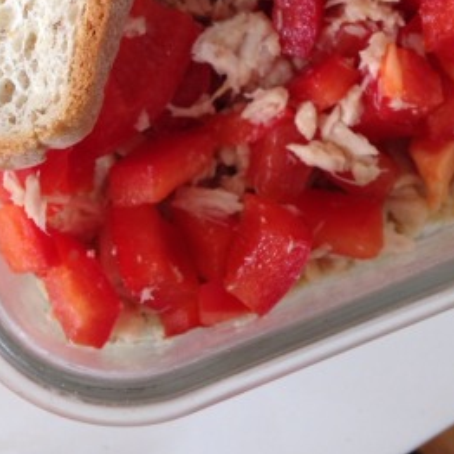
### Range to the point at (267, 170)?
Around 39.1 centimeters

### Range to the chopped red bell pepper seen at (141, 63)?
Around 39.3 centimeters

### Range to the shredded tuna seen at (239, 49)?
Around 39.6 centimeters

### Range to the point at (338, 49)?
Around 39.6 centimeters

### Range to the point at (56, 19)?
Around 37.8 centimeters

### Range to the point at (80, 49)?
Around 37.2 centimeters

